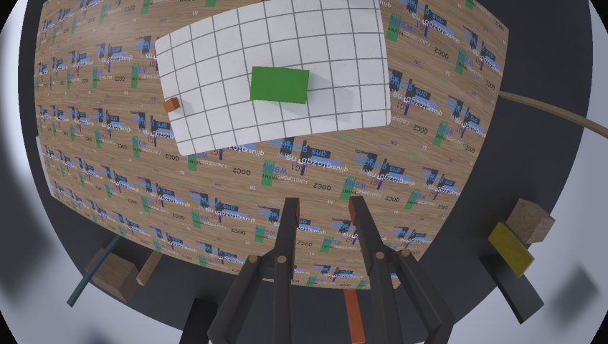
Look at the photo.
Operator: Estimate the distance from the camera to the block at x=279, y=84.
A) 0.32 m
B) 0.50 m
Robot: A)
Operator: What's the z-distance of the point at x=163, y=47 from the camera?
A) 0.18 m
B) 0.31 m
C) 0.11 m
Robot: B)
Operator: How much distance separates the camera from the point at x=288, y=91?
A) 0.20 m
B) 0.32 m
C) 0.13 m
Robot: B)
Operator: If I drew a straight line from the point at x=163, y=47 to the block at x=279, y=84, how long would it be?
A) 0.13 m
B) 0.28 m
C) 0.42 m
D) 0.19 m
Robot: B)
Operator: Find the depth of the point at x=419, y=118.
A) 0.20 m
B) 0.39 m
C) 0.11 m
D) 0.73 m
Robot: B)
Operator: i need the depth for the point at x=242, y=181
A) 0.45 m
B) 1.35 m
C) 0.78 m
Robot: A)
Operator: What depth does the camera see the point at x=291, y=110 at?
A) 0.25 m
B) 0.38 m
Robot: B)
